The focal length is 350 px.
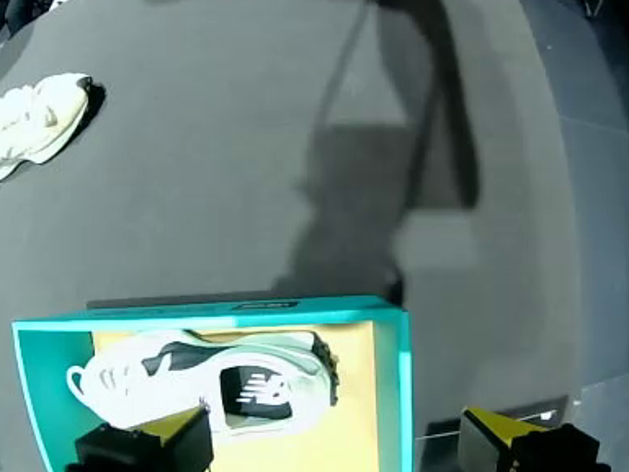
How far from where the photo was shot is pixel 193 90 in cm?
40.2

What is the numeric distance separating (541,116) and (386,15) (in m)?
0.25

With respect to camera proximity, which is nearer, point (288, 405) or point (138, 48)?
point (288, 405)

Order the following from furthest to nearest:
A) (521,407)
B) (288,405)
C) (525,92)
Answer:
(525,92)
(521,407)
(288,405)

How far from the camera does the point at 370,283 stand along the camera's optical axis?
0.37 m

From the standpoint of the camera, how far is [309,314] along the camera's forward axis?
0.23 m

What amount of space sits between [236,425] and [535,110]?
1.710 ft

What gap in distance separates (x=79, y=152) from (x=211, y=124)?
212 mm

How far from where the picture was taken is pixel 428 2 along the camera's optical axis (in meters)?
0.41

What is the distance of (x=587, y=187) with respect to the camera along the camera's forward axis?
98.5 cm

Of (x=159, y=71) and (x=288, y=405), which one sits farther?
(x=159, y=71)

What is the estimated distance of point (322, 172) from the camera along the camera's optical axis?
0.38 metres

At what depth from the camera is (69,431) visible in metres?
0.28

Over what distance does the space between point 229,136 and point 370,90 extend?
0.571ft

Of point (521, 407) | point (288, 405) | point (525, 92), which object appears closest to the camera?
point (288, 405)

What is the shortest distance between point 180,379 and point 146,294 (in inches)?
5.83

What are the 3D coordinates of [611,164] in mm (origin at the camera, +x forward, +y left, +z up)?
(997, -1174, 355)

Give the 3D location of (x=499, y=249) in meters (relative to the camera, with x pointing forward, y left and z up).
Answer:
(0.366, -0.215, -0.010)

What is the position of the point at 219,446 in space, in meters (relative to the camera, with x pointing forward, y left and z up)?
(0.348, 0.121, -0.245)

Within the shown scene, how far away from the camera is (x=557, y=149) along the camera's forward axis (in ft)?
1.24

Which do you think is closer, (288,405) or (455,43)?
(288,405)

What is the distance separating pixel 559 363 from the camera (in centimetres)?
34.6

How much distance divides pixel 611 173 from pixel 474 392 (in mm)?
1268
